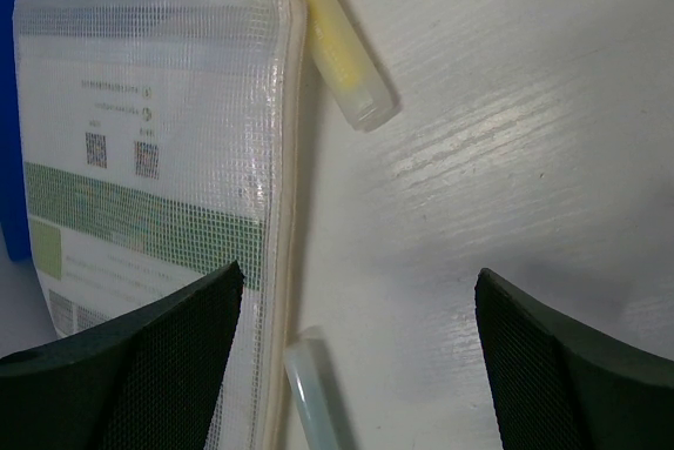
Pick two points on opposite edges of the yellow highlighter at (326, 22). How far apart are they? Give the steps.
Physical span: about 1.8 cm
Endpoints: (309, 32), (344, 12)
Span in the image = sqrt((344 - 309)^2 + (32 - 12)^2) = 40 px
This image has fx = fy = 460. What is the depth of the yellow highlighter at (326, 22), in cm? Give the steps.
Distance from the camera = focal length * physical span / span in the image = 460 * 1.8 / 40 = 20.7 cm
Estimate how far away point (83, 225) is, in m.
0.296
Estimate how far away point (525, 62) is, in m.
0.184
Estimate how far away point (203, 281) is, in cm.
12.6
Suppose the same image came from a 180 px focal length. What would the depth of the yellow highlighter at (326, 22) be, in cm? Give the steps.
Distance from the camera = focal length * physical span / span in the image = 180 * 1.8 / 40 = 8.1 cm
